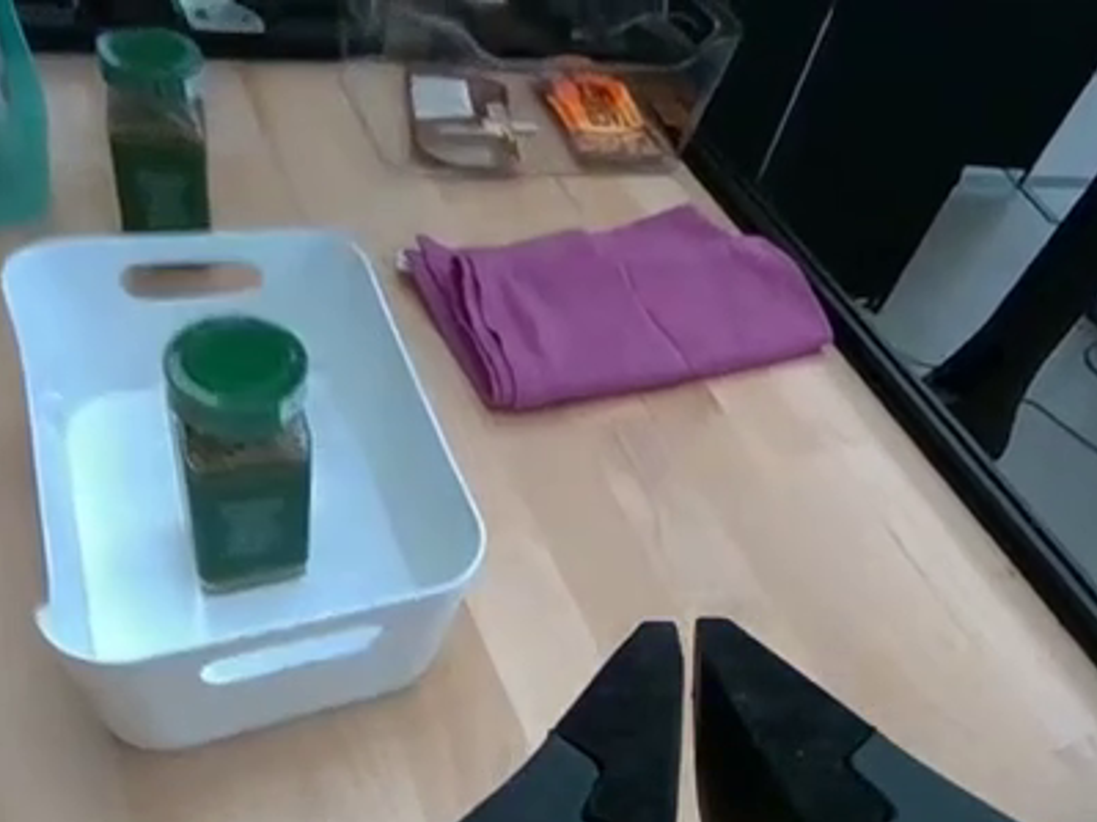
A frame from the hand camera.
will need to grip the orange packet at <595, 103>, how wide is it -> 5.1 cm
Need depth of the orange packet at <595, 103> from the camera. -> 58.2 cm
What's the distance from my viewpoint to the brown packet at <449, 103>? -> 56.2 cm
